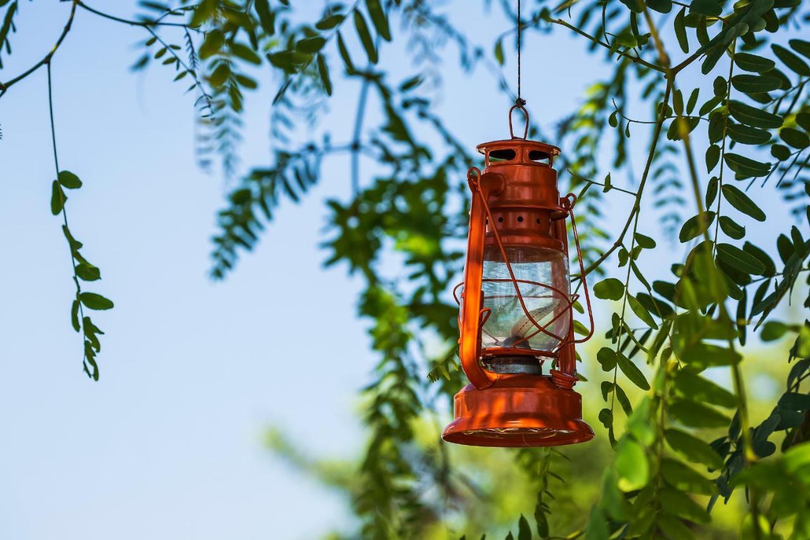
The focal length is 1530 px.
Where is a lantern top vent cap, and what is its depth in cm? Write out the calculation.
Location: (518, 150)
Edges: (476, 147), (560, 152)
Size in pixels = sqrt((560 - 476)**2 + (152 - 147)**2) = 84 px
Actual size ~ 6.7 cm
Distance = focal length * actual size / size in pixels = 1530 * 6.7 / 84 = 122.0 cm
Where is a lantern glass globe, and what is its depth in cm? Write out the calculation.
Location: (532, 294)
Edges: (523, 348), (528, 246)
Size in pixels = sqrt((528 - 523)**2 + (348 - 246)**2) = 102 px
Actual size ~ 8.3 cm
Distance = focal length * actual size / size in pixels = 1530 * 8.3 / 102 = 124.5 cm
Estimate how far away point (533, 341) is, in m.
1.233
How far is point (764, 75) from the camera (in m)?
1.156
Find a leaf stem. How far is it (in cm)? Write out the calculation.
Location: (65, 219)
Edges: (45, 63), (89, 375)
Size in pixels = sqrt((89 - 45)**2 + (375 - 63)**2) = 315 px
Actual size ~ 23.4 cm
Distance = focal length * actual size / size in pixels = 1530 * 23.4 / 315 = 113.7 cm
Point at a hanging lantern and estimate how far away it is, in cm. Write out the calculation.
Location: (519, 304)
Edges: (519, 102), (519, 445)
Size in pixels = 445 - 102 = 343 px
Actual size ~ 26.9 cm
Distance = focal length * actual size / size in pixels = 1530 * 26.9 / 343 = 120.0 cm
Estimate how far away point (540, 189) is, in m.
1.193
